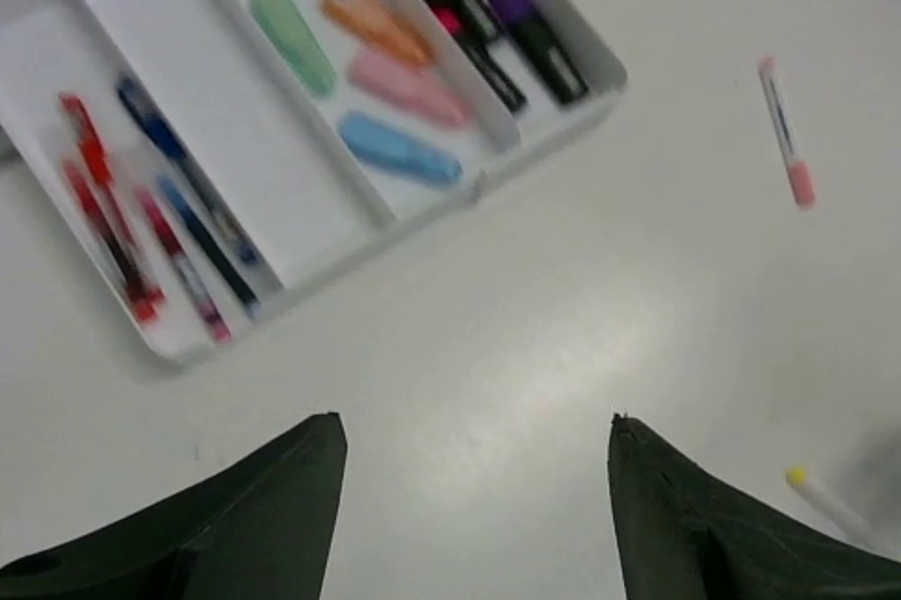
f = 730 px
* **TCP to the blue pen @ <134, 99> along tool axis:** 335 millimetres
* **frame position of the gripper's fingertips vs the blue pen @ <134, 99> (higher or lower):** lower
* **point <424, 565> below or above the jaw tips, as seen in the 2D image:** below
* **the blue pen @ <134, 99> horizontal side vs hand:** left
